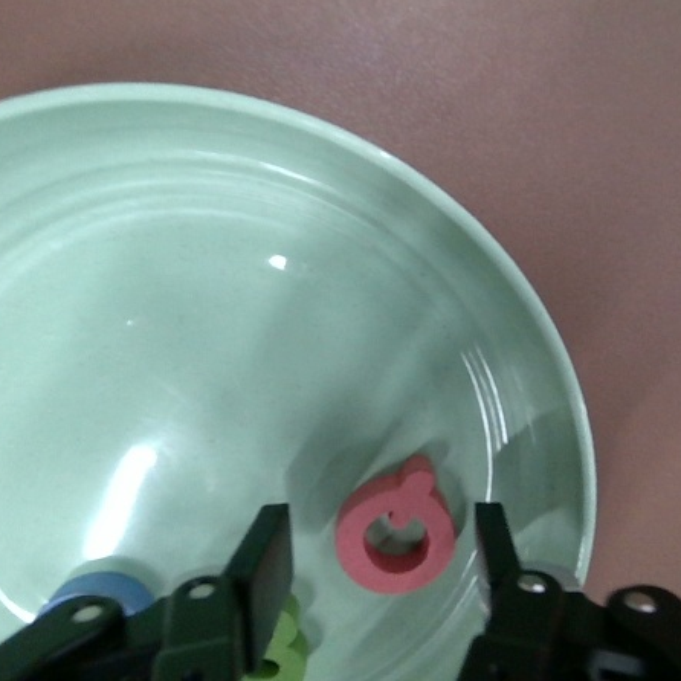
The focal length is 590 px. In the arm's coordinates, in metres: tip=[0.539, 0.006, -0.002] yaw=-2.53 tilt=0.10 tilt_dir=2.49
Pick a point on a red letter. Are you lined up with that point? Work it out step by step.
Red letter: at (394, 530)
Going straight down, the gripper lands at: (381, 530)
Offset right in the image: about 0.004 m
Offset up in the image: about 0.000 m
Image right, in the arm's axes = (cos(yaw), sin(yaw)) = (cos(-2.53), sin(-2.53)) = (-0.819, -0.574)
Image up, in the arm's axes = (-sin(yaw), cos(yaw)) = (0.574, -0.819)
Move = offset right * image right + offset up * image up = 0.004 * (-0.819, -0.574) + 0.000 * (0.574, -0.819) = (-0.003, -0.002) m
Target = tip + move = (0.539, 0.006) + (-0.003, -0.002) = (0.536, 0.004) m
Distance to move = sqrt((-0.003)^2 + (-0.002)^2) = 0.004 m
Lined up (within 0.02 m)? 0.004 < 0.02, so yes
